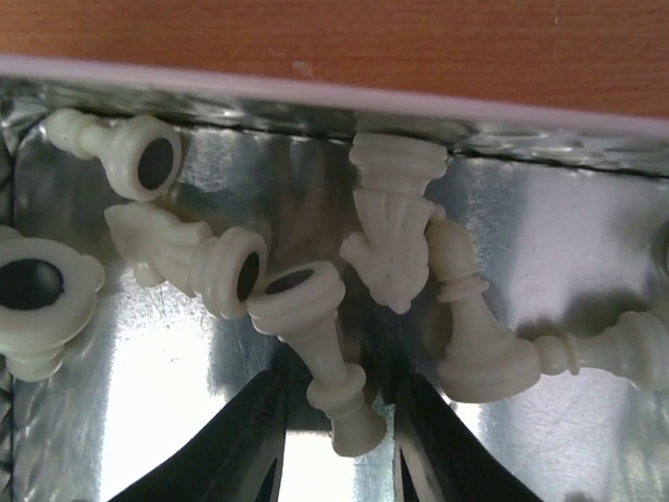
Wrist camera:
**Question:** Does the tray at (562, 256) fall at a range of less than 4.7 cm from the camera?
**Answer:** Nope.

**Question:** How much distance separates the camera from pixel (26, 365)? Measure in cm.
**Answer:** 8.7

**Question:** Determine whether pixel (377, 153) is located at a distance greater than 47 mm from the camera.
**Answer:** Yep.

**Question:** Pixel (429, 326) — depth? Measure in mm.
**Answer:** 96

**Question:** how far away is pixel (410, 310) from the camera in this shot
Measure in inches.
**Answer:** 3.7

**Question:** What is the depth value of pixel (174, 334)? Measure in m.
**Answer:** 0.097

